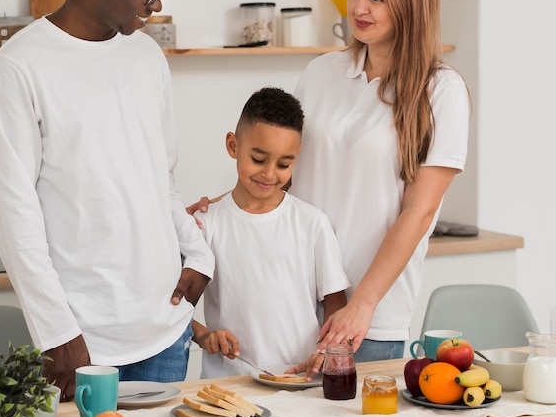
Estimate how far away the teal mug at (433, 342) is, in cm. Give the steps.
Edges: (413, 359), (448, 329)
Actual size ~ 9.2 cm
Size in the image = sqrt((448 - 413)**2 + (359 - 329)**2) = 46 px
Focal length ~ 1530 px
Distance from the camera = focal length * actual size / size in the image = 1530 * 9.2 / 46 = 306.0 cm
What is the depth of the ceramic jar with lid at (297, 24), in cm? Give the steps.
Edges: (297, 7), (297, 46)
Actual size ~ 12.8 cm
Size in the image = 46 - 7 = 39 px
Distance from the camera = focal length * actual size / size in the image = 1530 * 12.8 / 39 = 502.2 cm
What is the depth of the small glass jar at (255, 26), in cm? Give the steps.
Edges: (257, 2), (257, 43)
Actual size ~ 13.2 cm
Size in the image = 43 - 2 = 41 px
Distance from the camera = focal length * actual size / size in the image = 1530 * 13.2 / 41 = 492.6 cm
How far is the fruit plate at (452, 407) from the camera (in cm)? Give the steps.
Edges: (401, 393), (496, 402)
Actual size ~ 17.8 cm
Size in the image = sqrt((496 - 401)**2 + (402 - 393)**2) = 95 px
Distance from the camera = focal length * actual size / size in the image = 1530 * 17.8 / 95 = 286.7 cm
